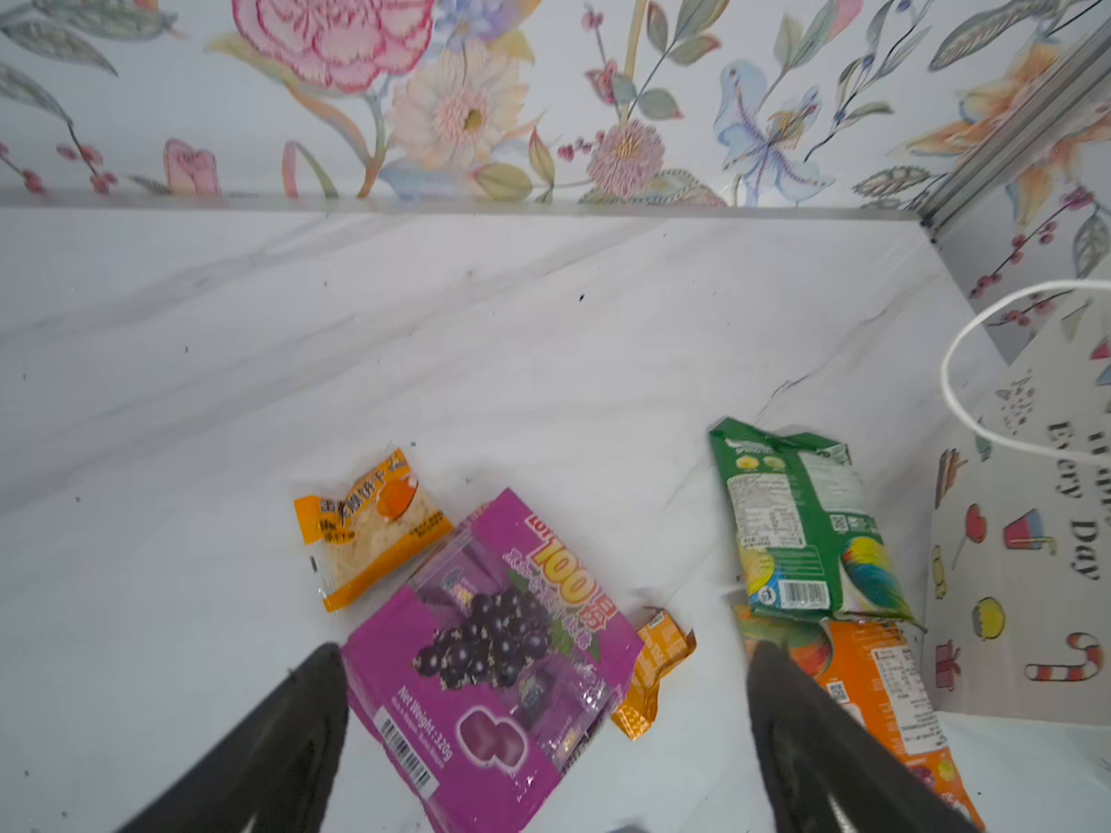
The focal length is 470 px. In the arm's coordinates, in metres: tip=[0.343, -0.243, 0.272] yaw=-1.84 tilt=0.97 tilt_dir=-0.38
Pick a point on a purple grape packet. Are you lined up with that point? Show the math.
Purple grape packet: pixel (487, 649)
Where the gripper would land if lowered straight down: (487, 676)
Gap right in the image ≈ 0.000 m
Gap up in the image ≈ 0.014 m
Image right, in the arm's axes = (cos(yaw), sin(yaw)) = (cos(-1.84), sin(-1.84)) = (-0.266, -0.964)
Image up, in the arm's axes = (-sin(yaw), cos(yaw)) = (0.964, -0.266)
Move = gap right × image right + gap up × image up = 0.000 × (-0.266, -0.964) + 0.014 × (0.964, -0.266) = (0.013, -0.004) m
New position = tip + move = (0.343, -0.243) + (0.013, -0.004) = (0.356, -0.247) m
Length of the move = √(0.013² + (-0.004)²) = 0.014 m
Lined up (within 0.02 m)? 0.014 < 0.02, so yes
